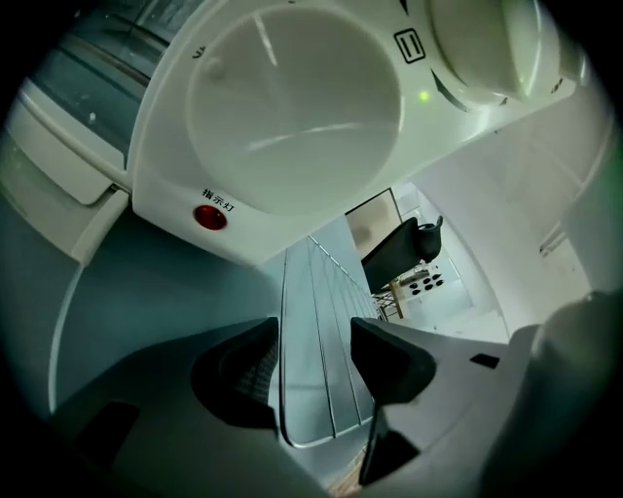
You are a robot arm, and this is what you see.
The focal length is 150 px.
**What's the camera depth reading for the rack at (313, 321)?**
144 millimetres.

**Who's closer to the camera, pixel (348, 309) or pixel (268, 284)?**
Pixel (268, 284) is closer.

**How do pixel (237, 327) and pixel (323, 343) compare, which is closer to the camera?**
Pixel (237, 327) is closer to the camera.

**Which sits in front relative to the camera, pixel (307, 329) or pixel (289, 267)?**
Pretty sure it's pixel (307, 329).

**Work out how far pixel (335, 352) is from the camera's viewpoint.**
Somewhere near 146 millimetres.

